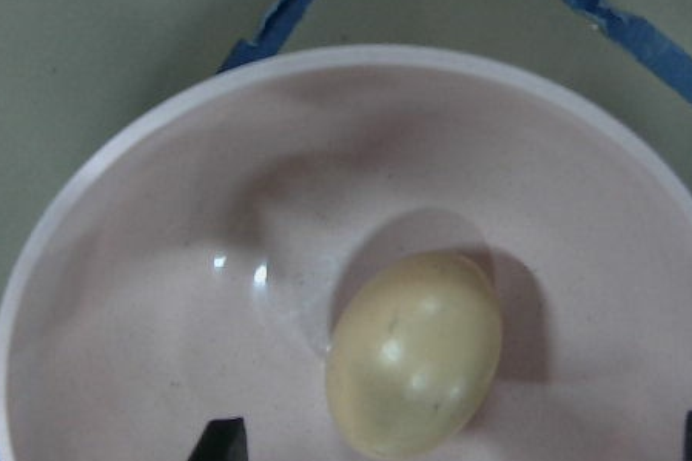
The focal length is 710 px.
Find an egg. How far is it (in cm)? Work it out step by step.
Pixel: (412, 360)
Edge pixels: (396, 459), (430, 254)
Size in pixels = √((430 − 396)² + (459 − 254)²) = 208 px
Actual size ≈ 5.3 cm
Distance from the camera = focal length × actual size / size in pixels = 710 × 5.3 / 208 = 18.1 cm
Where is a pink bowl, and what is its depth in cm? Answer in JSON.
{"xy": [182, 279], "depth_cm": 18.5}
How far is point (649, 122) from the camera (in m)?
0.201
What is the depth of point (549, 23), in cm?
19.1
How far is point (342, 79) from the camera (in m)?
0.134
